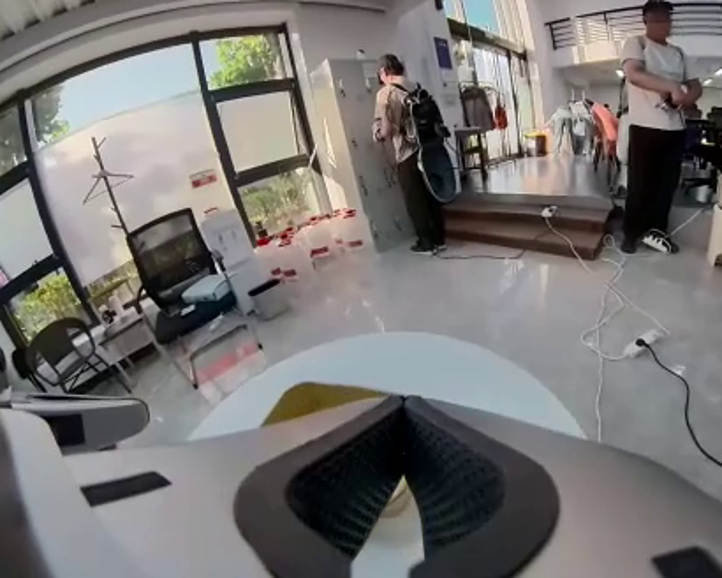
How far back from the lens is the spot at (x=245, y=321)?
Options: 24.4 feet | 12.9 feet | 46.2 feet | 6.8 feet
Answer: 6.8 feet
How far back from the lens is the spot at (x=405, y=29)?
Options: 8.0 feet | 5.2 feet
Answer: 8.0 feet
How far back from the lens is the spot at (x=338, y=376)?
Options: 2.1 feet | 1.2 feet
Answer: 1.2 feet
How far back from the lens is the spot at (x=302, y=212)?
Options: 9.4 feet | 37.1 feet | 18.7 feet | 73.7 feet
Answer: 9.4 feet
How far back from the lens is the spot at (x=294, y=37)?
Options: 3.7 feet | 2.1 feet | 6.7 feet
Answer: 6.7 feet
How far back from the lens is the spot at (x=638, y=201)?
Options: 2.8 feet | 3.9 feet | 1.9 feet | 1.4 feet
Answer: 3.9 feet
